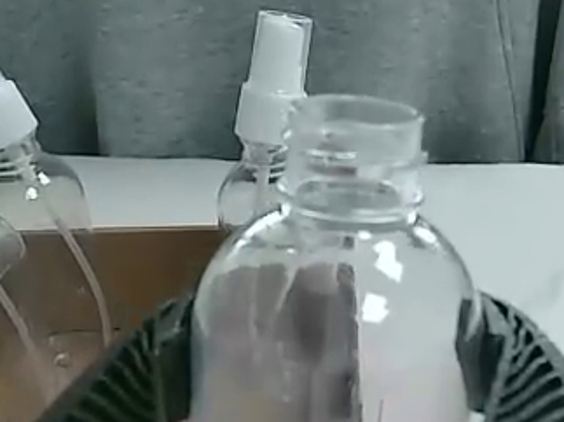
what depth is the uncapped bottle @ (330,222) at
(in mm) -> Somewhere near 124 millimeters.
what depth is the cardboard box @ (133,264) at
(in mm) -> Somewhere near 342 millimeters.
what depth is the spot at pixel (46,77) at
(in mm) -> Somewhere near 561 millimeters.
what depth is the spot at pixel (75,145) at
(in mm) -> Somewhere near 579 millimeters.
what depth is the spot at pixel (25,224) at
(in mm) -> Somewhere near 283 millimeters.
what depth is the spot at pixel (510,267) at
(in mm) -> Somewhere near 394 millimeters.
